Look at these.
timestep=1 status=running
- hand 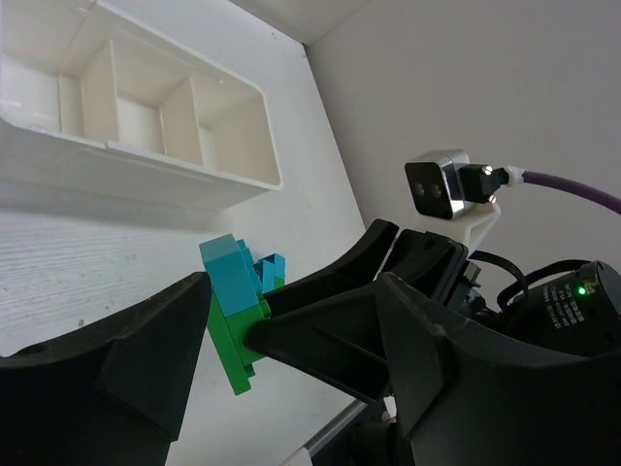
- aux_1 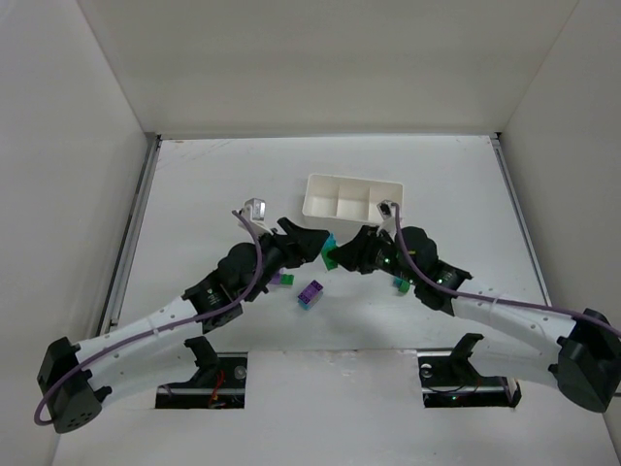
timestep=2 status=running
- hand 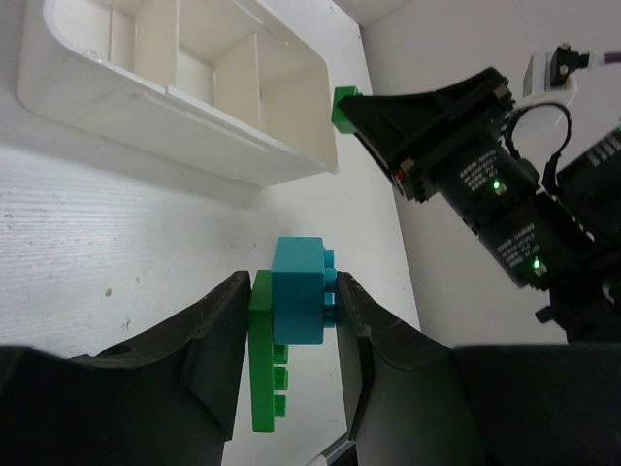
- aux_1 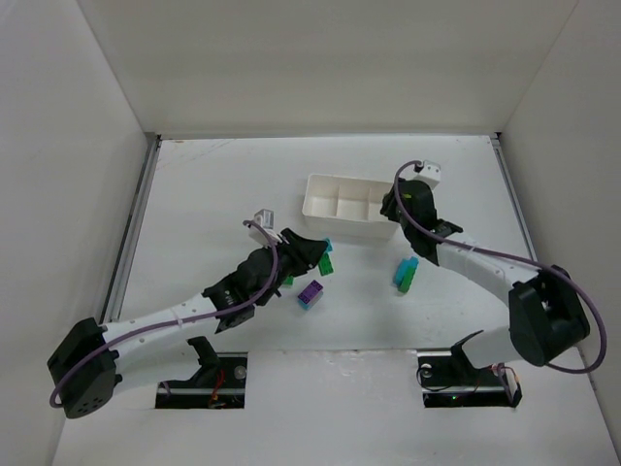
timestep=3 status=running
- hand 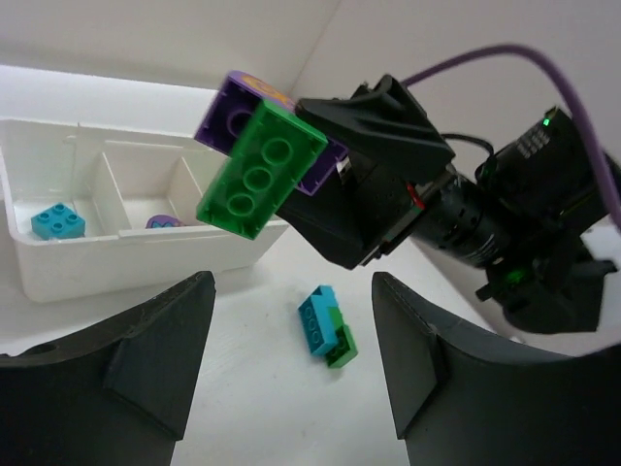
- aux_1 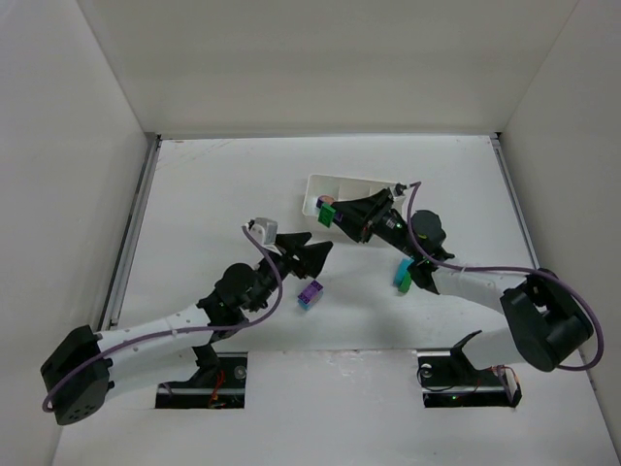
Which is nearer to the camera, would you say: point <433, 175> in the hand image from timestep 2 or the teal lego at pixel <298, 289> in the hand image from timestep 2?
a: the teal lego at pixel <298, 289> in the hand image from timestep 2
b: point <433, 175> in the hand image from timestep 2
a: the teal lego at pixel <298, 289> in the hand image from timestep 2
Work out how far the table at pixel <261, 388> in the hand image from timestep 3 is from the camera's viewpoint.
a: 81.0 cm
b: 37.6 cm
b: 37.6 cm
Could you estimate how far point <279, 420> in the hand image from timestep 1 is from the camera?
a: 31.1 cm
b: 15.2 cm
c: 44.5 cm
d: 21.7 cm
c: 44.5 cm
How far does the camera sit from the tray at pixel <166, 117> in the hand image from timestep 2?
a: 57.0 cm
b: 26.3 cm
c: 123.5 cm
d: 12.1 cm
b: 26.3 cm
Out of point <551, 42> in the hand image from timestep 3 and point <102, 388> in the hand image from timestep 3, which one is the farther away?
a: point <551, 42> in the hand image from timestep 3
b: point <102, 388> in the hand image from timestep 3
a: point <551, 42> in the hand image from timestep 3
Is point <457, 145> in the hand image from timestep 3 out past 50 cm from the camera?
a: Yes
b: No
a: Yes
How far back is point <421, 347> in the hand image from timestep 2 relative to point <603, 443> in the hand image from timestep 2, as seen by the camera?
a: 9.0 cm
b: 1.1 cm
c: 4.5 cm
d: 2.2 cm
c: 4.5 cm
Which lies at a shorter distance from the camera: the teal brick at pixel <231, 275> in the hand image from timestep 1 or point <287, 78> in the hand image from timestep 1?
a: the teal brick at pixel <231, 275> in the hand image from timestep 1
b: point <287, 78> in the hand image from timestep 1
a: the teal brick at pixel <231, 275> in the hand image from timestep 1
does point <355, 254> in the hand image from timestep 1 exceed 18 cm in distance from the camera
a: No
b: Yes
b: Yes
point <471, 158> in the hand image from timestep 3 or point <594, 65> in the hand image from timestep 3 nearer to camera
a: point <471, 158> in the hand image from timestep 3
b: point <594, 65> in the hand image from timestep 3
b: point <594, 65> in the hand image from timestep 3
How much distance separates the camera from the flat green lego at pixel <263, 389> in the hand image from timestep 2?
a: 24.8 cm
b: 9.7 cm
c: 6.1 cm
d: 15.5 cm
d: 15.5 cm
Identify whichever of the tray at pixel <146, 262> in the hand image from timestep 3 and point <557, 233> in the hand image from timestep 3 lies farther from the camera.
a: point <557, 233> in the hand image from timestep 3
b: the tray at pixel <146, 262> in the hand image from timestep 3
b: the tray at pixel <146, 262> in the hand image from timestep 3
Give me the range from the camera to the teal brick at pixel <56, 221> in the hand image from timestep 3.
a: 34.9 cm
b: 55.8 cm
a: 34.9 cm
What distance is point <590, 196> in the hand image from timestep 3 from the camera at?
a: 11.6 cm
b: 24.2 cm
b: 24.2 cm
